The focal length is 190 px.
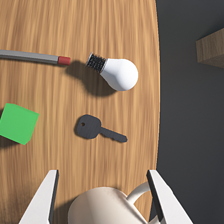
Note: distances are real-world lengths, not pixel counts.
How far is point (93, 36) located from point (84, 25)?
0.054ft

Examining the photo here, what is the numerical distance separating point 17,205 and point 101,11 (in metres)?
0.239

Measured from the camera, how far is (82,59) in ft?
0.617

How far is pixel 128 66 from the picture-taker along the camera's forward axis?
168 millimetres

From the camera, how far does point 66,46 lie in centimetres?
18.3

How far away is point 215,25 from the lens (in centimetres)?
135.4

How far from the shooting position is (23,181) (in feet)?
0.570

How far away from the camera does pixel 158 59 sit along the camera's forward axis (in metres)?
0.210

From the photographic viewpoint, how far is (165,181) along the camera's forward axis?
1.234 m

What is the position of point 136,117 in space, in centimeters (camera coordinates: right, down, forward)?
(2.7, 0.6, 20.4)

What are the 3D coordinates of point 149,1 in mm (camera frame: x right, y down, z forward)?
(51, -140, 207)

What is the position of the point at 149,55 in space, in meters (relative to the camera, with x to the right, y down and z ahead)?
(0.045, -0.064, 0.207)

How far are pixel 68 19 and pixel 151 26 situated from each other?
99mm

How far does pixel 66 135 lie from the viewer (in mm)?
185

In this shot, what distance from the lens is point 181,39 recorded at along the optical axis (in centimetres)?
125.2
